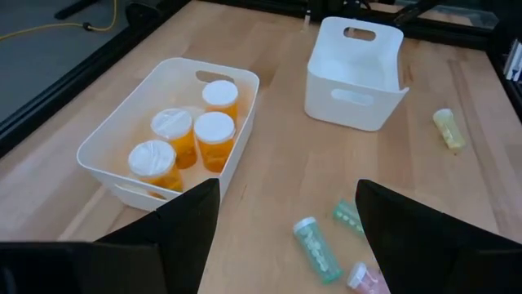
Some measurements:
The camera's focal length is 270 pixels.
Question: To push the white bin near (354, 93) off the nearer of the photo's left and right edges, which side of it do I poke, left or right?
Answer: left

Question: To tap the white cap near (214, 129) on the edge farthest from the gripper, which edge should the gripper aim for, right or left as seen by the camera?
Answer: left

